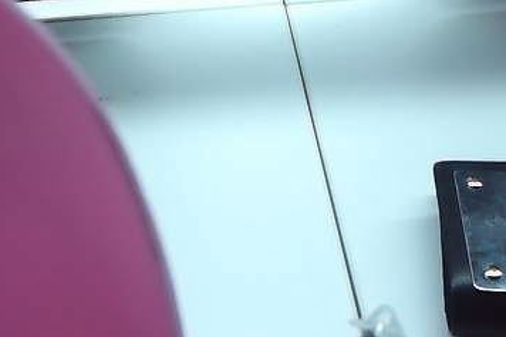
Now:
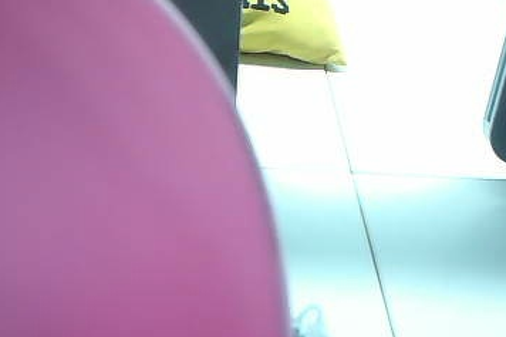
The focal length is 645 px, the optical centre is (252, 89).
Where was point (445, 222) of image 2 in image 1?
[389, 39]
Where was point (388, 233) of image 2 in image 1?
[323, 58]
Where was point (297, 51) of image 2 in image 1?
out of view
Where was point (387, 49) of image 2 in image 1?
out of view
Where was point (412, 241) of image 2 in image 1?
[350, 62]
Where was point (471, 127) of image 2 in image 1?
out of view
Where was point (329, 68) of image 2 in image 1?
out of view
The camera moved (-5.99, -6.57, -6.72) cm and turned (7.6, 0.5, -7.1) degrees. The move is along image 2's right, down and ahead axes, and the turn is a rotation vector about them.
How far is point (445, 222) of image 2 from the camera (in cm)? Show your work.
Same point in image 1: (389, 39)
Lens distortion: small
Corrected for the turn = (389, 39) rotated by (-7.6, -0.5, 7.1) degrees = (383, 141)
Parallax in y = 141 − 222 = -81 px
Pixels from centre = 141 − 89 = 52 px
Depth = (focal length × move down − pixels from centre × move ahead) / parallax = (645 × (-6.57) − 52 × (-6.72)) / (-81) = (-4237.65 − (-349.44)) / (-81) = -3888.21 / (-81) = 48.0 cm
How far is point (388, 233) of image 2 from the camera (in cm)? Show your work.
Same point in image 1: (323, 58)
Lens distortion: small
Corrected for the turn = (323, 58) rotated by (-7.6, -0.5, 7.1) degrees = (316, 152)
Parallax in y = 152 − 233 = -81 px
Pixels from centre = 152 − 89 = 63 px
Depth = (focal length × move down − pixels from centre × move ahead) / parallax = (645 × (-6.57) − 63 × (-6.72)) / (-81) = (-4237.65 − (-423.36)) / (-81) = -3814.29 / (-81) = 47.1 cm
